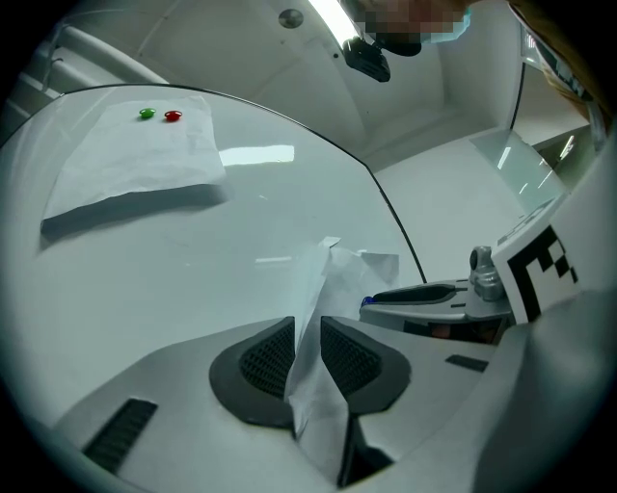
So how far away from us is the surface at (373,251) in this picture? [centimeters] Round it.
23
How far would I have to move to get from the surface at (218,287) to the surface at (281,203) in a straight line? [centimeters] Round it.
12
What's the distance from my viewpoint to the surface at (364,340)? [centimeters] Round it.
7
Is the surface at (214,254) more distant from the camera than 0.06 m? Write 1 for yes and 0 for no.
1
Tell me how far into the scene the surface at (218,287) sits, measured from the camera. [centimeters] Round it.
9
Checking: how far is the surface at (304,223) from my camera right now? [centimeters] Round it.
17
